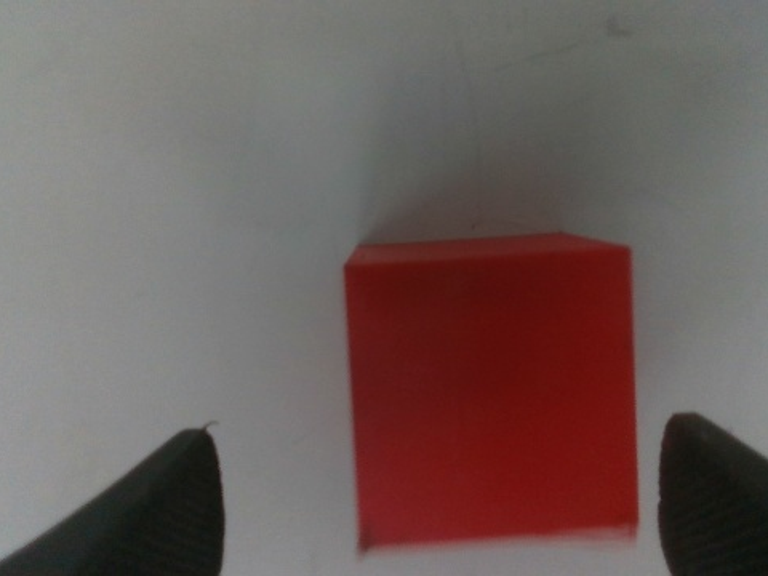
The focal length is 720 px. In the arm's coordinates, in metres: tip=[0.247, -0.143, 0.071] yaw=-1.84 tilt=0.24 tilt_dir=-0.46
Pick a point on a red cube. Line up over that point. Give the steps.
Red cube: pixel (492, 384)
Spot straight below the gripper: (447, 455)
Error right in the picture: about 0.008 m
Error up in the picture: about 0.012 m
Picture right, in the arm's axes = (cos(yaw), sin(yaw)) = (cos(-1.84), sin(-1.84)) = (-0.266, -0.964)
Picture up, in the arm's axes = (-sin(yaw), cos(yaw)) = (0.964, -0.266)
Move = error right * picture right + error up * picture up = 0.008 * (-0.266, -0.964) + 0.012 * (0.964, -0.266) = (0.009, -0.011) m
Target = tip + move = (0.247, -0.143) + (0.009, -0.011) = (0.256, -0.154) m
Length of the move = sqrt(0.009^2 + (-0.011)^2) = 0.014 m
Lined up already (within 0.02 m)? 0.014 < 0.02, so yes
